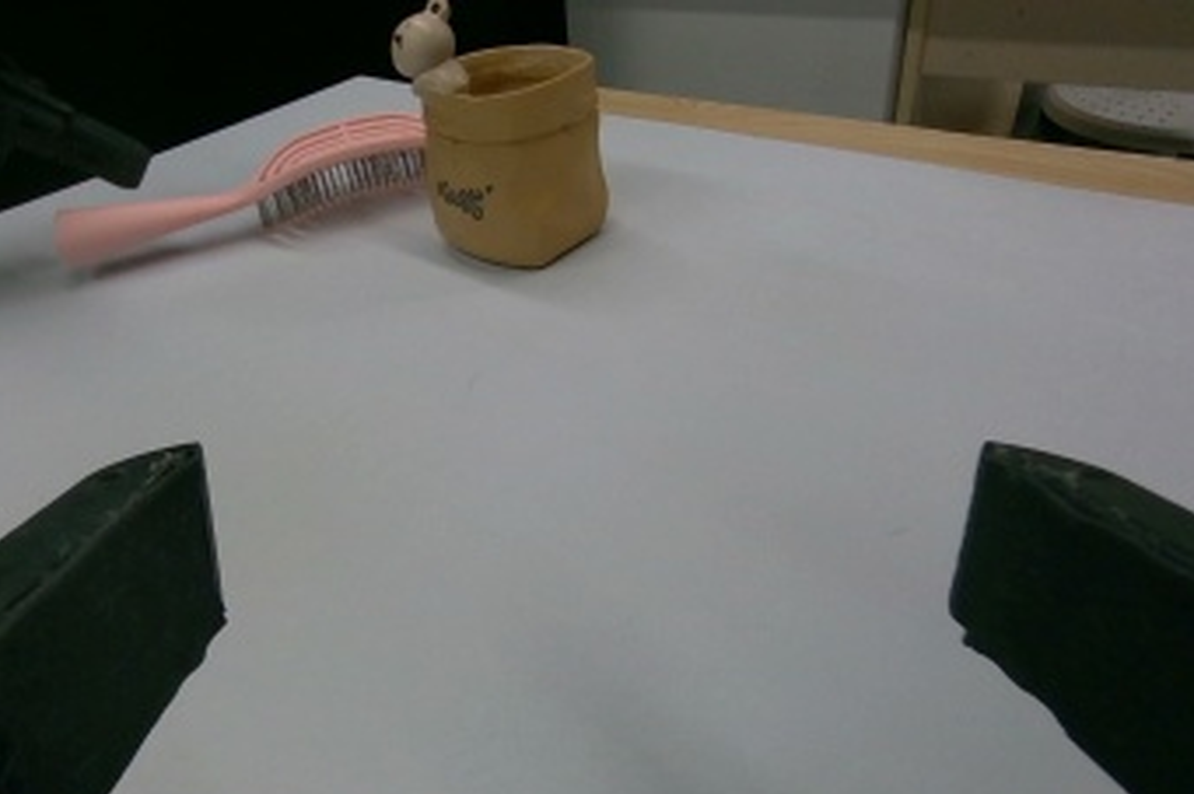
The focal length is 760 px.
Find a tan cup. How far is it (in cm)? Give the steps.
Location: (516, 183)
Edges: (427, 161), (595, 153)
Size in pixels = sqrt((595 - 427)^2 + (161 - 153)^2) = 168 px
True size: about 7.3 cm
Distance = focal length * true size / size in pixels = 760 * 7.3 / 168 = 33.0 cm
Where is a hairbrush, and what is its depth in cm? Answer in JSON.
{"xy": [351, 162], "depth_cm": 42.6}
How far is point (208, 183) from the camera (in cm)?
51.2
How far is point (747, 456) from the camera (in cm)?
22.8
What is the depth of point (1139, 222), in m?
0.294
